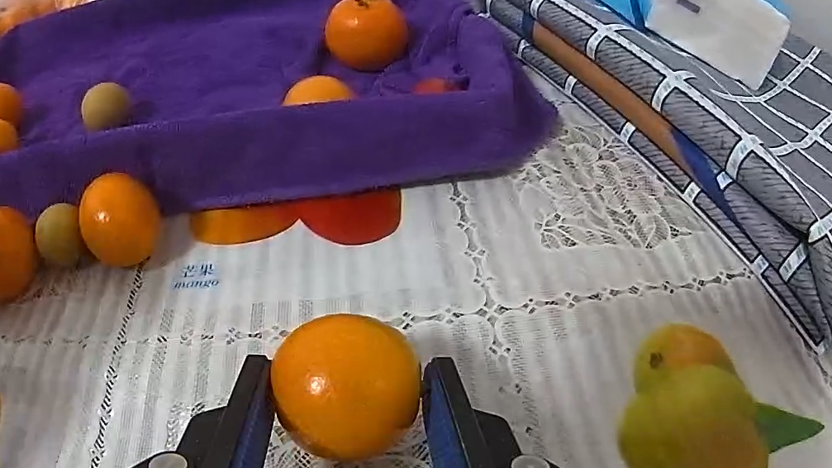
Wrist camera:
The photo shows the orange at (345,397), relative to the purple-lined tray at (207,151), on the right.
Pushing the purple-lined tray at (207,151) to the orange at (345,397) moves it, in depth from the camera, closer
the on-screen vertical direction for getting the orange at (345,397) to the purple-lined tray at (207,151) is up
